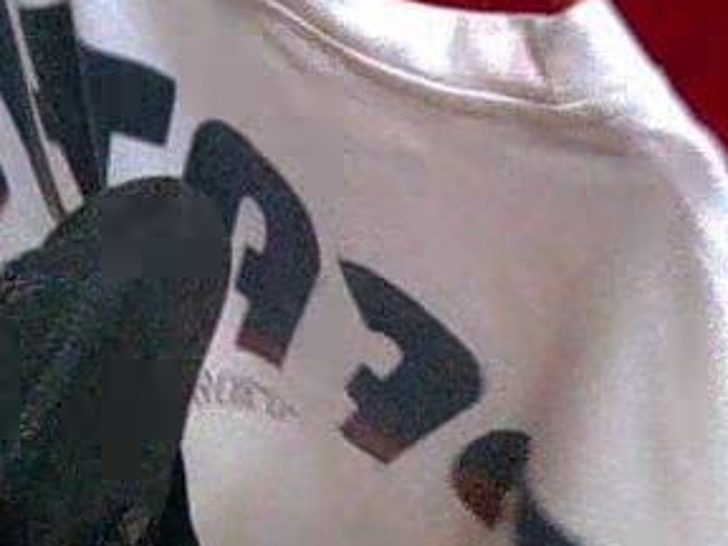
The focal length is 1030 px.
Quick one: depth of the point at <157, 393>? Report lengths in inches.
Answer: about 3.3 inches
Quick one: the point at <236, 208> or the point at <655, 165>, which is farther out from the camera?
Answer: the point at <236, 208>
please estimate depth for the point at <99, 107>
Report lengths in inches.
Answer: about 13.0 inches
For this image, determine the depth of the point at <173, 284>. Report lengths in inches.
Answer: about 3.5 inches
